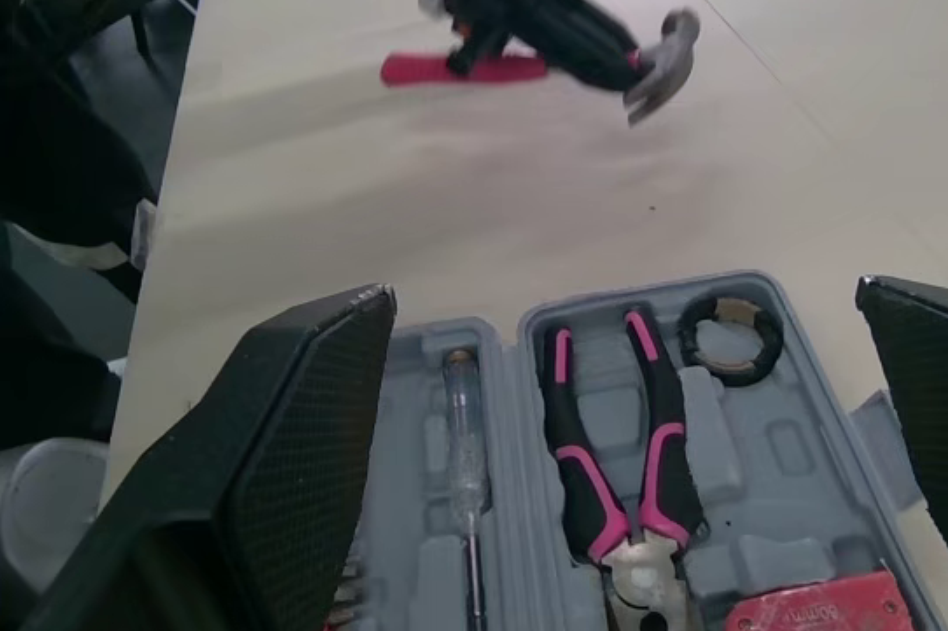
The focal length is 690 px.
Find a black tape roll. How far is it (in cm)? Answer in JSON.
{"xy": [723, 310], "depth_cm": 31.0}
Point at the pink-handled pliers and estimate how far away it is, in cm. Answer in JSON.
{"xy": [646, 591], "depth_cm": 22.9}
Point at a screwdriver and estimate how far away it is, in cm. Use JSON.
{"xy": [462, 373], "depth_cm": 29.8}
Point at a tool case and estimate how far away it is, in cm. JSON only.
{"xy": [805, 481], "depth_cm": 25.8}
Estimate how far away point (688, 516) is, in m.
0.24
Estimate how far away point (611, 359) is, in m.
0.30
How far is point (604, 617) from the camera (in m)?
0.23
